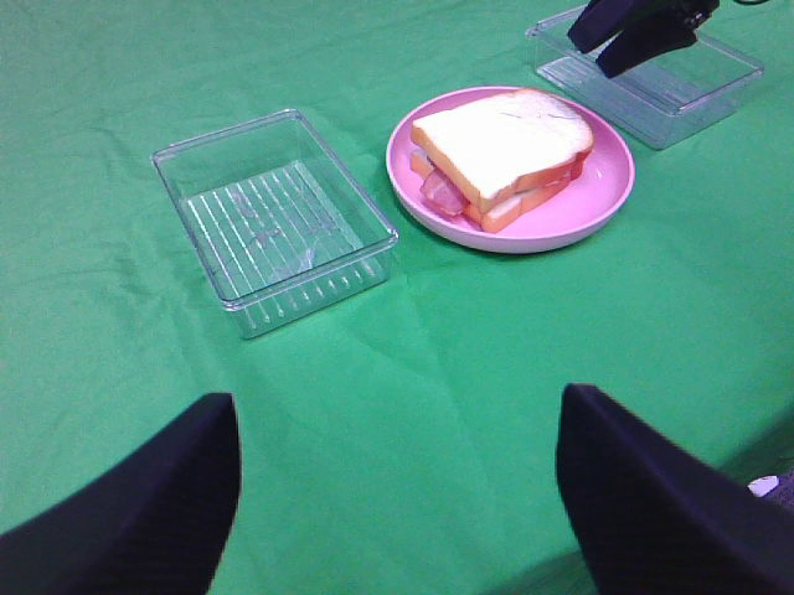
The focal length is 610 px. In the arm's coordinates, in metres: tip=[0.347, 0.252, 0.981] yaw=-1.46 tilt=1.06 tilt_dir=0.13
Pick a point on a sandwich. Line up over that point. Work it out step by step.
Sandwich: pixel (503, 141)
Spot straight below the gripper: below the picture
Offset right in the picture ≈ 0.094 m
Offset up in the picture ≈ 0.363 m
Picture right, in the arm's axes = (cos(yaw), sin(yaw)) = (cos(-1.46), sin(-1.46)) = (0.111, -0.994)
Picture up, in the arm's axes = (-sin(yaw), cos(yaw)) = (0.994, 0.111)
Move = offset right * picture right + offset up * picture up = 0.094 * (0.111, -0.994) + 0.363 * (0.994, 0.111) = (0.371, -0.053) m
Target = tip + move = (0.347, 0.252) + (0.371, -0.053) = (0.718, 0.199) m
Length of the move = sqrt(0.371^2 + (-0.053)^2) = 0.375 m
Lined up before the move (within 0.02 m)? 0.375 >= 0.02, so no
